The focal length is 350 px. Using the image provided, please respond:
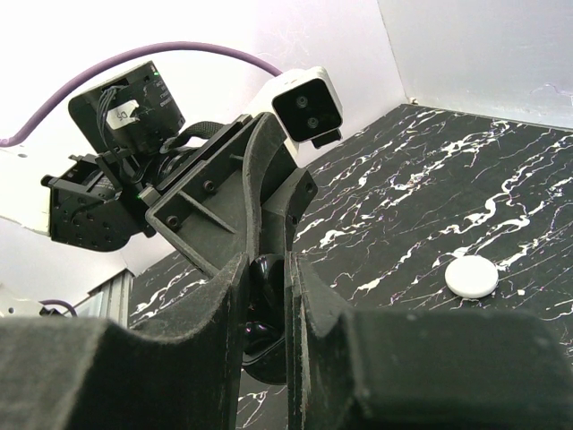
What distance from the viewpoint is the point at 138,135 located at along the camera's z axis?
0.26 metres

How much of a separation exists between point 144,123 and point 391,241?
13.44 inches

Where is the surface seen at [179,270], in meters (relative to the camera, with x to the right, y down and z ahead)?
(-0.204, 0.098, 0.665)

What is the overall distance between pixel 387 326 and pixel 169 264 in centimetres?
71.3

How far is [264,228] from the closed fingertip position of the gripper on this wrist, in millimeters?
69

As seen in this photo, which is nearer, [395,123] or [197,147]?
[197,147]

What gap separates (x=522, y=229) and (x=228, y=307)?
1.365 feet

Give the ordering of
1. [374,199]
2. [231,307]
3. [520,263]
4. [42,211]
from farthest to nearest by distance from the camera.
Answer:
[374,199], [520,263], [42,211], [231,307]

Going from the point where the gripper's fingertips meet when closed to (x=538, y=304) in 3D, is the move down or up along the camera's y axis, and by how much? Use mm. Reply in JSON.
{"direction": "down", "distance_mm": 63}

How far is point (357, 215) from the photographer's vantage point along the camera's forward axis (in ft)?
1.80

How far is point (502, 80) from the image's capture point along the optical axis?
1.874 ft

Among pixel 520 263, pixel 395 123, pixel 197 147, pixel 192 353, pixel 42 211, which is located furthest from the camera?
pixel 395 123

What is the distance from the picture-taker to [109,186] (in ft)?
0.90

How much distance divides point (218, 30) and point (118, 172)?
0.49 metres

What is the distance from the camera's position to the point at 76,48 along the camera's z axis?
577mm

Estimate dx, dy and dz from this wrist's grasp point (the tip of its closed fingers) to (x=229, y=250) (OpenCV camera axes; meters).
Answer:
(-0.020, -0.001, 0.026)

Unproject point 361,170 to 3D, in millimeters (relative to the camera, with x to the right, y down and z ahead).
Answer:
(136, -87, 647)

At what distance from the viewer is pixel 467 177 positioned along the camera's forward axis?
19.77 inches

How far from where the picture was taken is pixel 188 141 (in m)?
0.27

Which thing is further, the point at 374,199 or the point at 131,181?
the point at 374,199

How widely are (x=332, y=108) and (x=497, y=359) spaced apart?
0.776 ft

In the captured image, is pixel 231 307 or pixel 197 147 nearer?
pixel 231 307

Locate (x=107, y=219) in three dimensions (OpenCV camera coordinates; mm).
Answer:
(-144, 1, 281)

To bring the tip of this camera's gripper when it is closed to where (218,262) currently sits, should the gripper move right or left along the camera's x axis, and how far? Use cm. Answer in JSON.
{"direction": "left", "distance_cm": 2.6}

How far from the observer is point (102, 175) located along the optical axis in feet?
0.91

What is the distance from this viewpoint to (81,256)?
0.71m

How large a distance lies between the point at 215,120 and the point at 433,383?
0.72m
